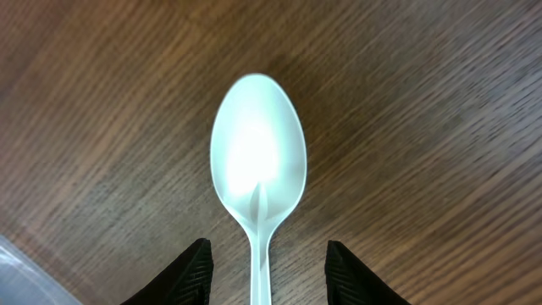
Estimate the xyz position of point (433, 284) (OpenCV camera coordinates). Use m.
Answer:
(0.076, 0.061, 0.125)

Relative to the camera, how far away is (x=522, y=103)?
106 millimetres

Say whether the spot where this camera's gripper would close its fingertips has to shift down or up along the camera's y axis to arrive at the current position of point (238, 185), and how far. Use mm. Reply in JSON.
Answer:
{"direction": "up", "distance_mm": 21}

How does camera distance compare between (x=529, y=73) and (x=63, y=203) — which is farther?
(x=63, y=203)

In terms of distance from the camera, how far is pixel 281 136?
10.7cm

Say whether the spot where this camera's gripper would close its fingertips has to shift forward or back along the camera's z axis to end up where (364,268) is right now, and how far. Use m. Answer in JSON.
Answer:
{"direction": "back", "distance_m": 0.024}

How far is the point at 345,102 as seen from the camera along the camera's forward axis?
111 mm

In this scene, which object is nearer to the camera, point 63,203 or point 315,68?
point 315,68

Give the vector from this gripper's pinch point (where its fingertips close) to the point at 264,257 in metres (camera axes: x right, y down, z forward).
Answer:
(-0.002, 0.013, 0.030)

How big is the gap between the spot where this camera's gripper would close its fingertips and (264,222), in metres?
0.020

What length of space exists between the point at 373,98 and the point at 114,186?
0.120m

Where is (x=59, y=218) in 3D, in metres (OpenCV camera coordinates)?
(-0.101, 0.032, 0.131)

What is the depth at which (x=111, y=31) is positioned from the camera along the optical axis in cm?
11.1

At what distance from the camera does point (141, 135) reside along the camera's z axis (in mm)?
120

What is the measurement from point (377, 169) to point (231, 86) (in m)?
0.070

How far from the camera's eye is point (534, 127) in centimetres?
10.8

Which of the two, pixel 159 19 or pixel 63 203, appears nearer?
pixel 159 19

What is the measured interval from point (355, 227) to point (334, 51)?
7.5 cm

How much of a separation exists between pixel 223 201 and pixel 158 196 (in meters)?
0.033

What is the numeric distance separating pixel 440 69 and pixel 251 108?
0.075 m

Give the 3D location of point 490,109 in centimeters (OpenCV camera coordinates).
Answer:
(8.8, -1.7, 10.7)

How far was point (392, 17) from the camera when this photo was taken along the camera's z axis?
103 millimetres

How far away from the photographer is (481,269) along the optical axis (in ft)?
0.400

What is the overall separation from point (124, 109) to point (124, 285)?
88mm

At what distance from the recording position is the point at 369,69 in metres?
0.108
